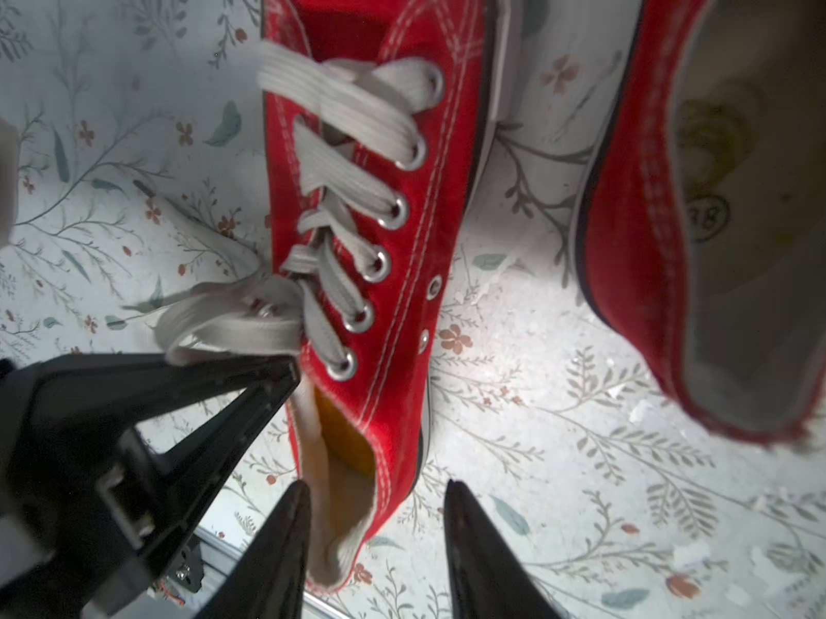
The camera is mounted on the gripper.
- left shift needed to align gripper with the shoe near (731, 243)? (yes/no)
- no
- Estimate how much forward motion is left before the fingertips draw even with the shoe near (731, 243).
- approximately 44 mm
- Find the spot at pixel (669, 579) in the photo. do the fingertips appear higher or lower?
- higher
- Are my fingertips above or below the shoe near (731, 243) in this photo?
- below
